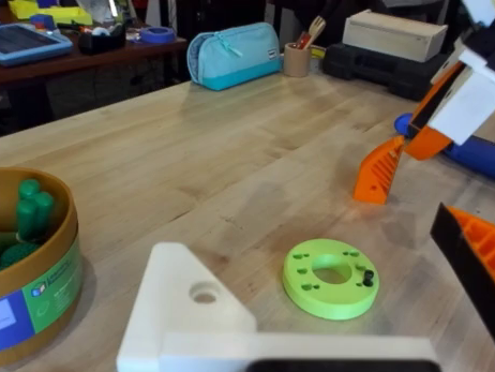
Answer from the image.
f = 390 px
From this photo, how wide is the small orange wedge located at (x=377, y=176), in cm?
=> The small orange wedge located at (x=377, y=176) is roughly 4.1 centimetres across.
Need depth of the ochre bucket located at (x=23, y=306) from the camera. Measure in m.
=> The ochre bucket located at (x=23, y=306) appears at a camera distance of 0.265 metres.
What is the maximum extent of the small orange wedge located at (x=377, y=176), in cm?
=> The estimate for the length of the small orange wedge located at (x=377, y=176) is 8.1 centimetres.
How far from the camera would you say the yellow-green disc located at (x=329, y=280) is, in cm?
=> The range from the camera to the yellow-green disc located at (x=329, y=280) is 36.9 centimetres.
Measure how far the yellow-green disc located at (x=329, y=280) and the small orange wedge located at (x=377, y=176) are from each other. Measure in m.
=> The Euclidean distance from the yellow-green disc located at (x=329, y=280) to the small orange wedge located at (x=377, y=176) measures 0.162 metres.
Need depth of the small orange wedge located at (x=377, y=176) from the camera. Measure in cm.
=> From the viewpoint of this photo, the small orange wedge located at (x=377, y=176) is 46.8 centimetres away.
